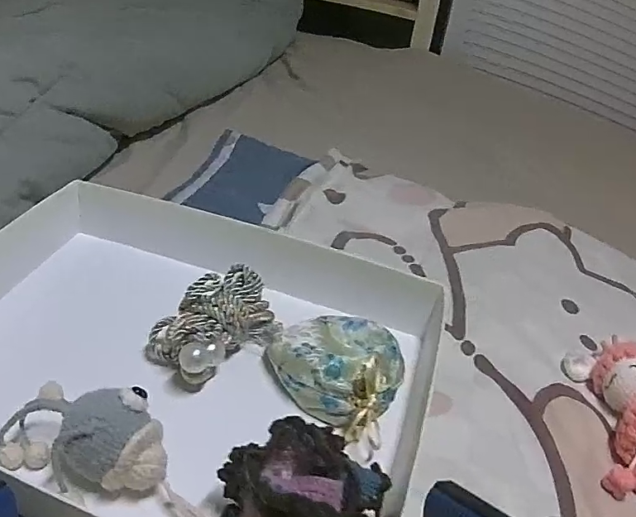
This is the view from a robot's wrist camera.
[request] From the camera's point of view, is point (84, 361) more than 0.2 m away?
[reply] yes
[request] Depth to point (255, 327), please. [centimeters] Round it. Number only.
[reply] 41
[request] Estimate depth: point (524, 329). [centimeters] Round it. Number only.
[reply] 49
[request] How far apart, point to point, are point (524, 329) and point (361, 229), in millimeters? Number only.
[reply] 173
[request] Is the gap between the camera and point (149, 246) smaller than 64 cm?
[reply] yes
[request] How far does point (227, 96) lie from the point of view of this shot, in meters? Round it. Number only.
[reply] 0.83
